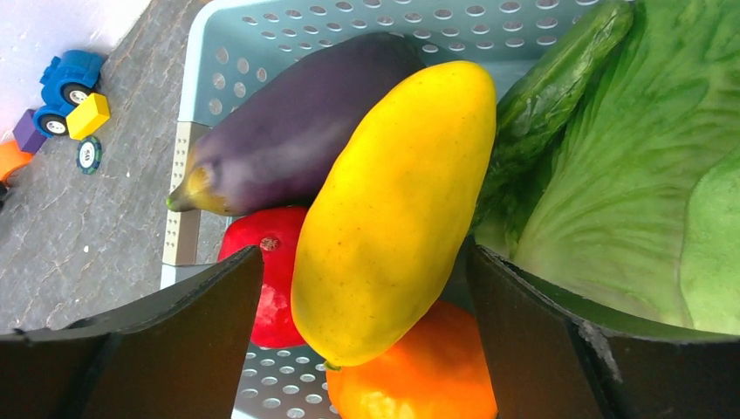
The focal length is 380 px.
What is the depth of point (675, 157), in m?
0.10
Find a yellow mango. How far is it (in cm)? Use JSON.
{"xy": [389, 217], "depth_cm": 11.9}
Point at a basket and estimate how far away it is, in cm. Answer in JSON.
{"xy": [253, 35], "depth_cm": 21.4}
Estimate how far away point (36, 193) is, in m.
0.43
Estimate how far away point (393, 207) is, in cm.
11.9
